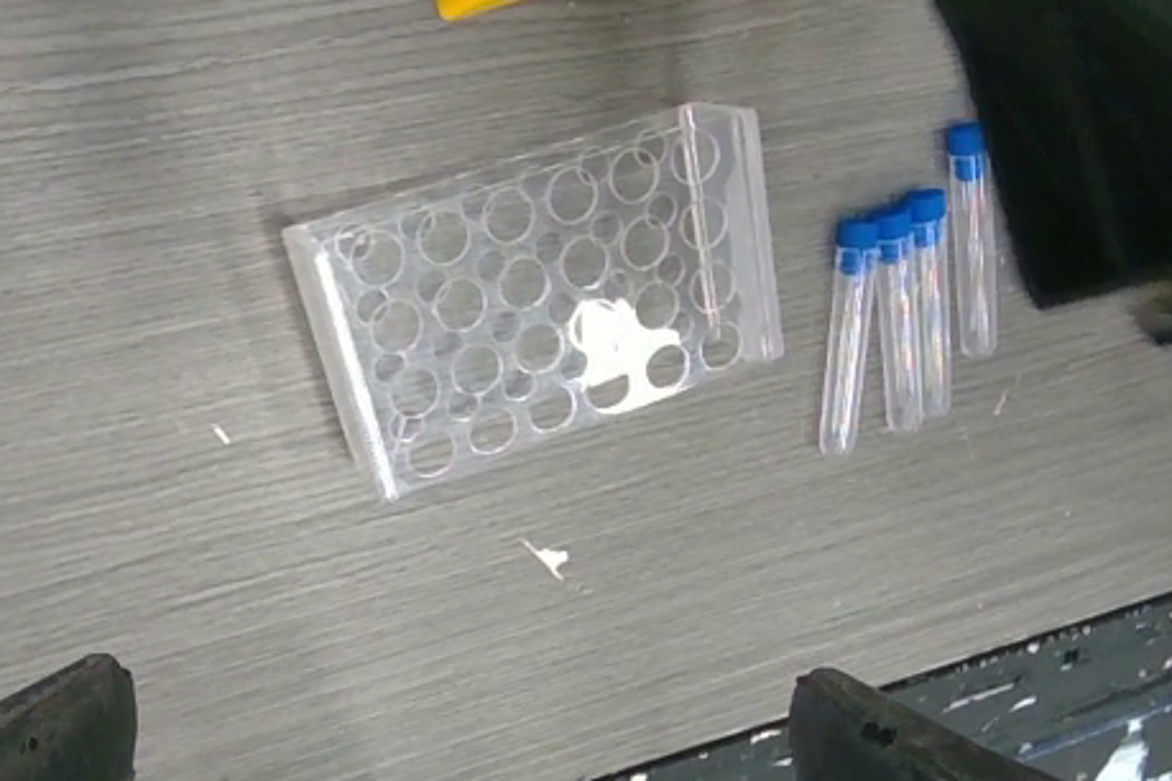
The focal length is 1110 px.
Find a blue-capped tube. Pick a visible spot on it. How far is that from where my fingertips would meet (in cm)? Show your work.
Where the fingertips would meet: at (458, 675), depth ≈ 14.9 cm
Blue-capped tube: at (856, 230), depth ≈ 36.3 cm
Forward = object depth - fingertip depth = 36.3 - 14.9 = 21.4 cm
Right of the fingertips ≈ 12.8 cm
Down from the fingertips ≈ -12.1 cm
Straight-line distance = √(forward² + right² + down²) = √(21.4² + 12.8² + (-12.1)²) = 27.7 cm
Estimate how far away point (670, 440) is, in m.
0.380
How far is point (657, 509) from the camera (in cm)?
39.0
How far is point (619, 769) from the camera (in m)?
0.432
